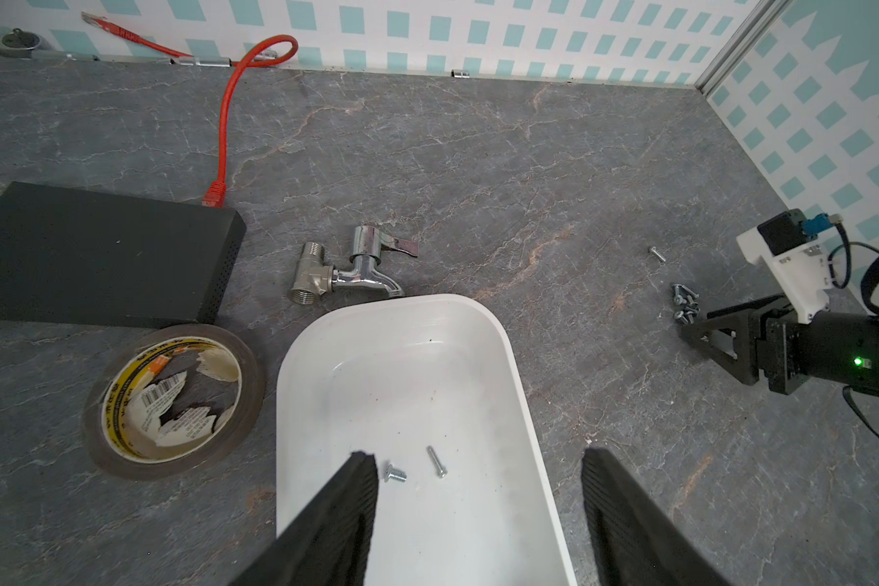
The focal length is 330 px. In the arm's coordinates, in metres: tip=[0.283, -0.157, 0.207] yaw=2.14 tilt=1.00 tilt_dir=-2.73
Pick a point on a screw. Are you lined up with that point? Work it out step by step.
Screw: at (393, 472)
Going straight down, the gripper lands at: (419, 480)
Gap right in the picture ≈ -0.021 m
Gap up in the picture ≈ 0.005 m
Picture right, in the arm's axes = (cos(yaw), sin(yaw)) = (cos(2.14), sin(2.14)) = (-0.539, 0.842)
Picture up, in the arm's axes = (-sin(yaw), cos(yaw)) = (-0.842, -0.539)
Move = gap right · picture right + gap up · picture up = -0.021 · (-0.539, 0.842) + 0.005 · (-0.842, -0.539) = (0.007, -0.020) m
Goal = tip + move = (0.283, -0.157) + (0.007, -0.020) = (0.290, -0.177) m
Distance to move = √(0.007² + (-0.020)²) = 0.021 m
Lined up (within 0.02 m)? 0.021 ≥ 0.02, so no
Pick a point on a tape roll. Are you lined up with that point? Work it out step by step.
Tape roll: at (125, 454)
Going straight down, the gripper lands at: (419, 480)
Gap right in the picture ≈ -0.191 m
Gap up in the picture ≈ 0.014 m
Picture right, in the arm's axes = (cos(yaw), sin(yaw)) = (cos(2.14), sin(2.14)) = (-0.539, 0.842)
Picture up, in the arm's axes = (-sin(yaw), cos(yaw)) = (-0.842, -0.539)
Move = gap right · picture right + gap up · picture up = -0.191 · (-0.539, 0.842) + 0.014 · (-0.842, -0.539) = (0.091, -0.168) m
Goal = tip + move = (0.283, -0.157) + (0.091, -0.168) = (0.374, -0.325) m
Distance to move = √(0.091² + (-0.168)²) = 0.191 m
Lined up (within 0.02 m)? 0.191 ≥ 0.02, so no
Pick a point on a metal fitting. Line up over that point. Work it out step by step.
Metal fitting: at (312, 274)
Going straight down, the gripper lands at: (419, 480)
Gap right in the picture ≈ -0.107 m
Gap up in the picture ≈ 0.148 m
Picture right, in the arm's axes = (cos(yaw), sin(yaw)) = (cos(2.14), sin(2.14)) = (-0.539, 0.842)
Picture up, in the arm's axes = (-sin(yaw), cos(yaw)) = (-0.842, -0.539)
Move = gap right · picture right + gap up · picture up = -0.107 · (-0.539, 0.842) + 0.148 · (-0.842, -0.539) = (-0.067, -0.170) m
Goal = tip + move = (0.283, -0.157) + (-0.067, -0.170) = (0.216, -0.327) m
Distance to move = √((-0.067)² + (-0.170)²) = 0.183 m
Lined up already (within 0.02 m)? 0.183 ≥ 0.02, so no
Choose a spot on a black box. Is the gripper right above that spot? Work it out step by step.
Black box: at (103, 258)
Going straight down, the gripper lands at: (419, 480)
Gap right in the picture ≈ -0.254 m
Gap up in the picture ≈ 0.140 m
Picture right, in the arm's axes = (cos(yaw), sin(yaw)) = (cos(2.14), sin(2.14)) = (-0.539, 0.842)
Picture up, in the arm's axes = (-sin(yaw), cos(yaw)) = (-0.842, -0.539)
Move = gap right · picture right + gap up · picture up = -0.254 · (-0.539, 0.842) + 0.140 · (-0.842, -0.539) = (0.019, -0.289) m
Goal = tip + move = (0.283, -0.157) + (0.019, -0.289) = (0.302, -0.446) m
Distance to move = √(0.019² + (-0.289)²) = 0.290 m
Lined up (within 0.02 m)? 0.290 ≥ 0.02, so no
